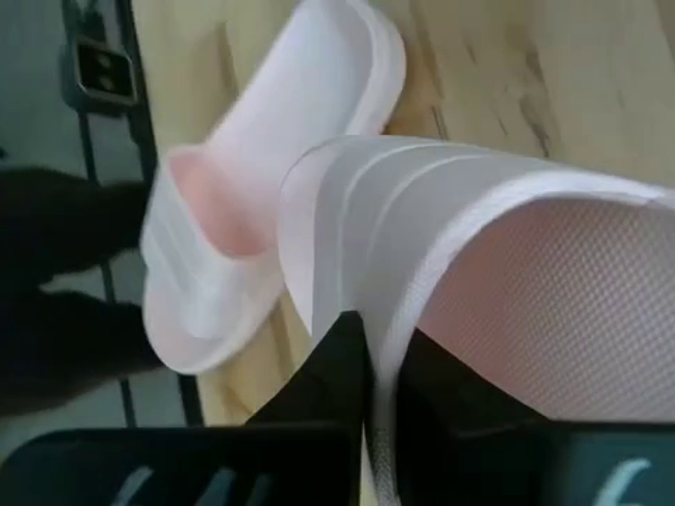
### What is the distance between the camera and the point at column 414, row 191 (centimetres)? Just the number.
9.7

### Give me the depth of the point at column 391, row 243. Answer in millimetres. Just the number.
91

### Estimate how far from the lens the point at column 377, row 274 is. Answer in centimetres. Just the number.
9.1

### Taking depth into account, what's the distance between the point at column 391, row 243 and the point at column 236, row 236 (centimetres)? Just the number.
18.5

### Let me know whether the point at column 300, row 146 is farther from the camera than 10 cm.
Yes

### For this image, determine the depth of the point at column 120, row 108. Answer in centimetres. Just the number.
34.3

